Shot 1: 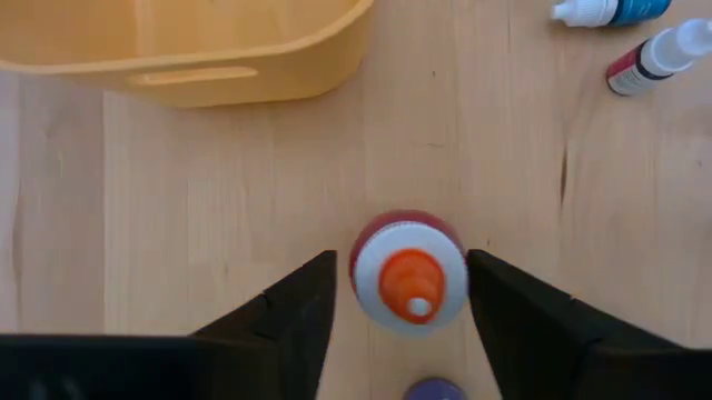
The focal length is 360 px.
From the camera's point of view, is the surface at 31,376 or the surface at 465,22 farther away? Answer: The surface at 465,22
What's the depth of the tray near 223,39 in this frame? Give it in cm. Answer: 18.9 centimetres
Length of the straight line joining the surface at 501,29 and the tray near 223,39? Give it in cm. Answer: 14.6 centimetres
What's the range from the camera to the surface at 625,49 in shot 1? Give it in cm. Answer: 18.5 centimetres
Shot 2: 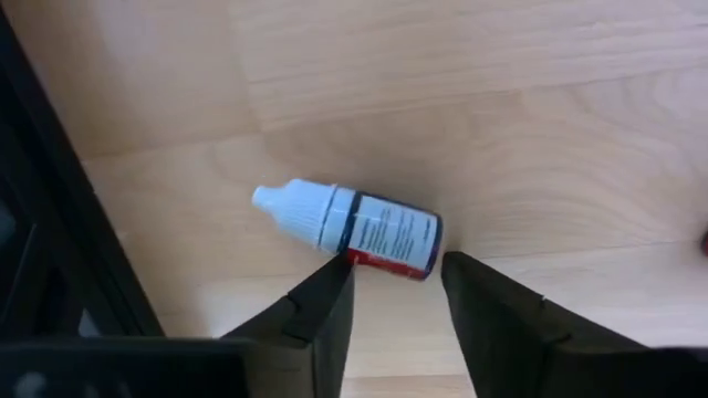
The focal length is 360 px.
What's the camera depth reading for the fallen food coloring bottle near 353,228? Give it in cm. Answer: 8.9 centimetres
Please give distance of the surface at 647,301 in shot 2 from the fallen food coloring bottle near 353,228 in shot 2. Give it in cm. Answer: 8.5 centimetres
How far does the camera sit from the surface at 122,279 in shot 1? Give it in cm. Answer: 18.7 centimetres
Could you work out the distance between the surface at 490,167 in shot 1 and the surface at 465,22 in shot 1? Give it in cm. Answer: 7.7 centimetres
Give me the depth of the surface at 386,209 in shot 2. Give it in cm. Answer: 9.0 centimetres
